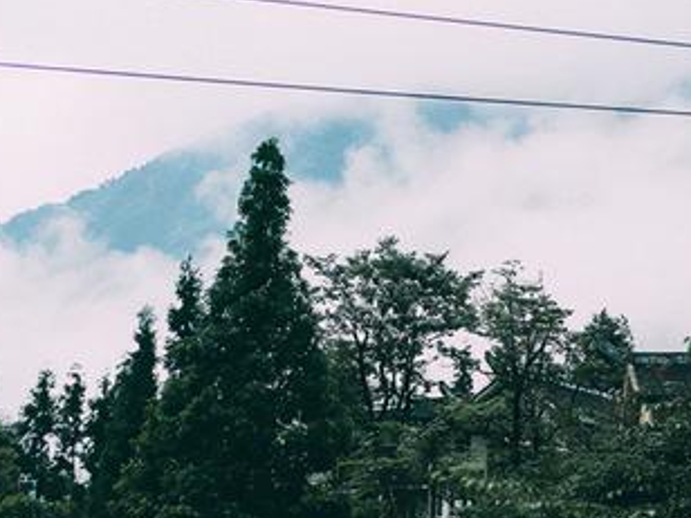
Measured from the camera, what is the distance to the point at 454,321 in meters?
40.3

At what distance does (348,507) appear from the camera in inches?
908

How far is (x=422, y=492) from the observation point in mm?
32153

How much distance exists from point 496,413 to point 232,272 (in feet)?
31.8

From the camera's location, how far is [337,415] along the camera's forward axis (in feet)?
81.5

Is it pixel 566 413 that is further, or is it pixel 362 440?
pixel 362 440

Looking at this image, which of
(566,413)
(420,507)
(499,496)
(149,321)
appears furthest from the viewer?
(149,321)

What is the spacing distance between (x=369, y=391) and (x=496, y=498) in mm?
23672

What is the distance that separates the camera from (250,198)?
25.4m

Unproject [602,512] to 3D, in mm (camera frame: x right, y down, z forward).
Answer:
(4069, 4014, 14488)

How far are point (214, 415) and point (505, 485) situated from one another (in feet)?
30.3

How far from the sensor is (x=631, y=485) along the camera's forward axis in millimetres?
14973

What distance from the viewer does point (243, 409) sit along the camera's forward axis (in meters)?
23.5

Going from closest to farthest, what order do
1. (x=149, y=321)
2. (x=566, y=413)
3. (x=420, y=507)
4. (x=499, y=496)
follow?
1. (x=499, y=496)
2. (x=566, y=413)
3. (x=420, y=507)
4. (x=149, y=321)

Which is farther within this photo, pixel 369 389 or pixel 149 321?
pixel 149 321

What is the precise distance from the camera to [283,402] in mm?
24052

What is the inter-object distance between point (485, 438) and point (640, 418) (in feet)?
38.0

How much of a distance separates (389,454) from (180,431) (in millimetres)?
9211

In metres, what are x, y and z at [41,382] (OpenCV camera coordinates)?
(-24.73, 10.08, 79.18)

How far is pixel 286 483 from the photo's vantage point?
920 inches

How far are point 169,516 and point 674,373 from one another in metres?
17.0

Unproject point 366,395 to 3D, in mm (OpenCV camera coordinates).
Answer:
(971, 5861, 39984)
